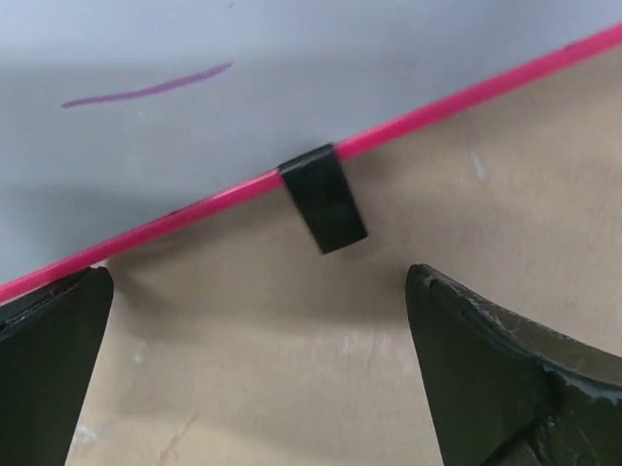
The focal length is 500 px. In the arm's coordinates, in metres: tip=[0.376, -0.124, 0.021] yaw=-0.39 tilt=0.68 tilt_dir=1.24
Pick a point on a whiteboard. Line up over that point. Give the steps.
Whiteboard: at (60, 67)
Spot straight below the gripper: (257, 271)
Offset right in the picture: about -0.056 m
Offset up in the picture: about 0.061 m
Picture right, in the arm's axes = (cos(yaw), sin(yaw)) = (cos(-0.39), sin(-0.39)) = (0.925, -0.380)
Picture up, in the arm's axes = (-sin(yaw), cos(yaw)) = (0.380, 0.925)
Move = offset right * picture right + offset up * picture up = -0.056 * (0.925, -0.380) + 0.061 * (0.380, 0.925) = (-0.029, 0.078) m
New position = tip + move = (0.376, -0.124) + (-0.029, 0.078) = (0.347, -0.046) m
Length of the move = sqrt((-0.029)^2 + 0.078^2) = 0.083 m
Lined up already (within 0.02 m)? 0.083 >= 0.02, so no
